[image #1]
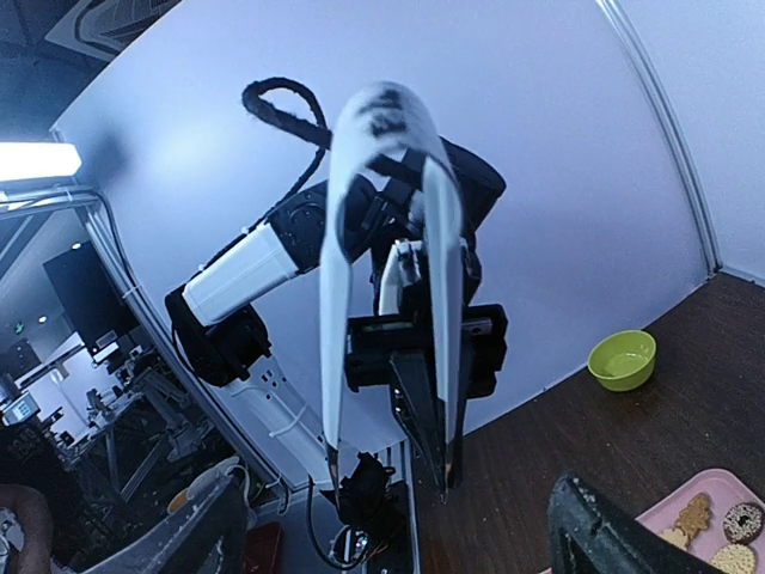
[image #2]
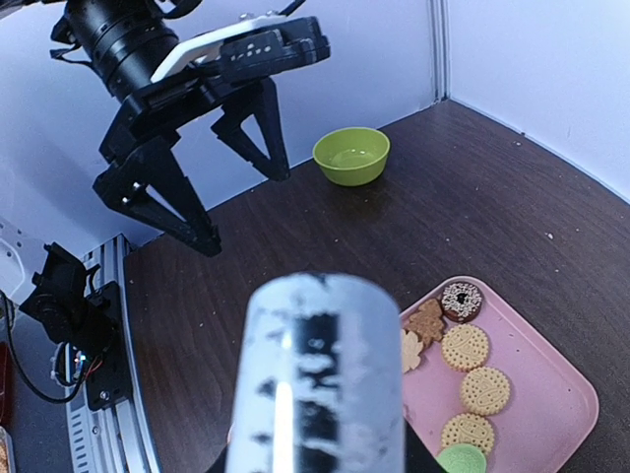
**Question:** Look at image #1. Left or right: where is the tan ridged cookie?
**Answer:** right

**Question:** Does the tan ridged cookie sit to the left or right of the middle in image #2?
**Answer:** right

